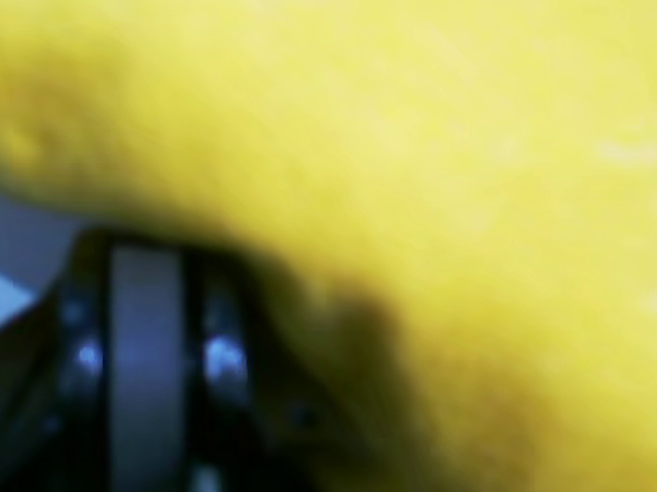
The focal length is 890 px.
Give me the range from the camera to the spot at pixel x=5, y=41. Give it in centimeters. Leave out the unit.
10.2
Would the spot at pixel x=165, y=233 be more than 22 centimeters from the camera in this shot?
no
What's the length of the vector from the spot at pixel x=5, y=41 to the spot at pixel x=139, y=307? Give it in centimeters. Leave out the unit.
3.7
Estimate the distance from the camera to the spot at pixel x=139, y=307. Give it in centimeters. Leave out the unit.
9.6
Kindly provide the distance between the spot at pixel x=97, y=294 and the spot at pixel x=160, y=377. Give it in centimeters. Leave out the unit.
1.2
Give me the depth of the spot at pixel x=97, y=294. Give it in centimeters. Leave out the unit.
9.5
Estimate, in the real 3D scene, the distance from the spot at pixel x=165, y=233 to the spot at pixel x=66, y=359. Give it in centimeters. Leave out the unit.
2.1
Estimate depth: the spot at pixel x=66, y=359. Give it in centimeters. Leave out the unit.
8.9
